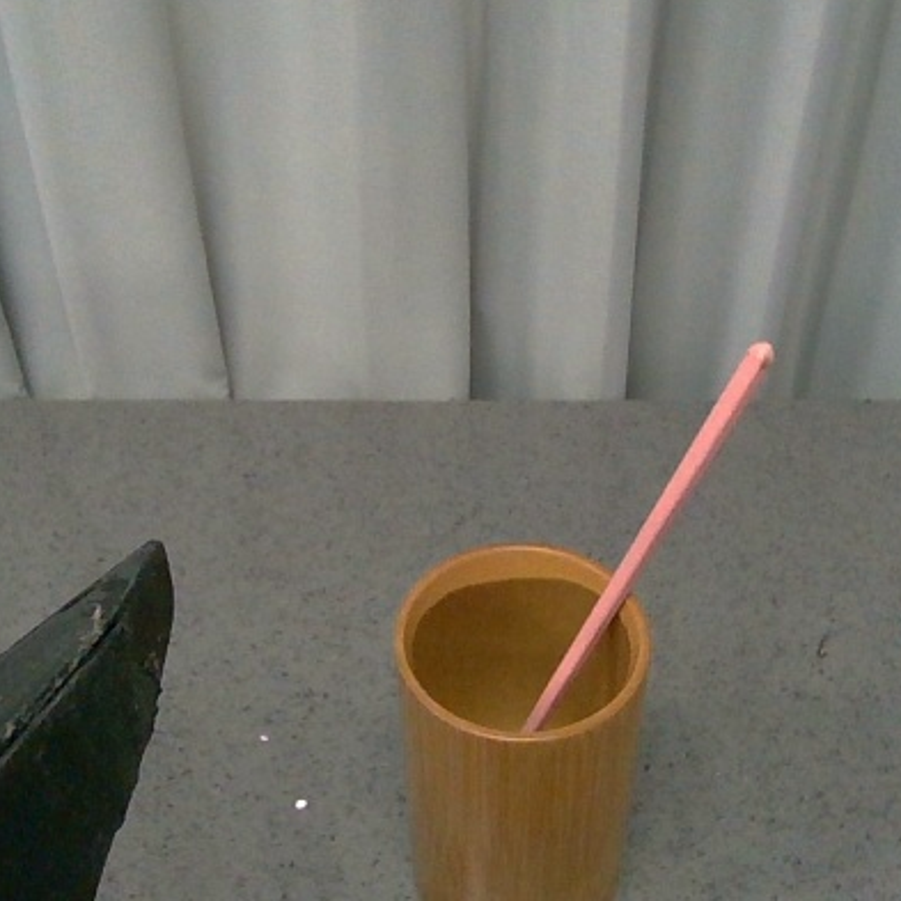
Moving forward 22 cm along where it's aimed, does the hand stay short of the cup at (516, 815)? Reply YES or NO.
NO
